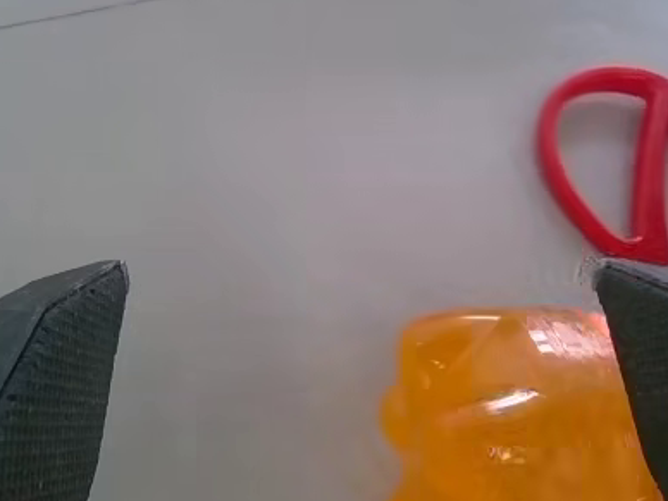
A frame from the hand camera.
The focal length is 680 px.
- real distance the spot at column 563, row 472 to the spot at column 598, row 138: 11.2cm
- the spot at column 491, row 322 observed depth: 13.1cm
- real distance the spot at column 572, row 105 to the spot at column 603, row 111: 0.9cm
